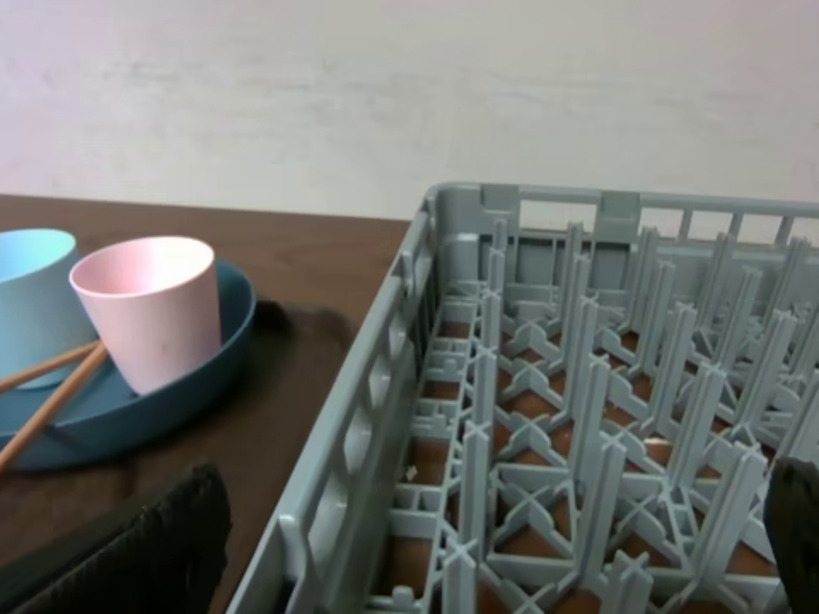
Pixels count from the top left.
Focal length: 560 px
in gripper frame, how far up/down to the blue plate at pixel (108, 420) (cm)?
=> down: 9.8 centimeters
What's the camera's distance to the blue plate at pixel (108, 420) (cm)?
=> 27.8 centimeters
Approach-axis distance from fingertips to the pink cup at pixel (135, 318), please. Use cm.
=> 19.9 centimeters
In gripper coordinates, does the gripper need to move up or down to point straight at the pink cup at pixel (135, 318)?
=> down
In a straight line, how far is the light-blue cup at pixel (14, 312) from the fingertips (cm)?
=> 34.7 centimeters
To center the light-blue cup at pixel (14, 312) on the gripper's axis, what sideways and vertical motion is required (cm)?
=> left: 27.0 centimeters and down: 6.3 centimeters
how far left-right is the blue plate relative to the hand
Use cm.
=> left: 19.2 centimeters
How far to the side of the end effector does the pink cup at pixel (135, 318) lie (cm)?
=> left: 19.4 centimeters
